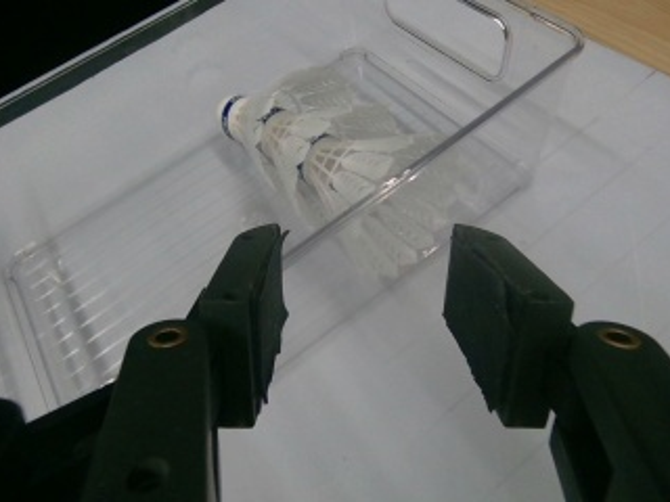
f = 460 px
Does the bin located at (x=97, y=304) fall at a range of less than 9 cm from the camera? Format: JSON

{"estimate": false}

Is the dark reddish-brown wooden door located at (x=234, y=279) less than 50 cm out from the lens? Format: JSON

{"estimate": null}

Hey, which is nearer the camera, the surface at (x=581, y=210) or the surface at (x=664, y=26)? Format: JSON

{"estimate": "surface at (x=581, y=210)"}

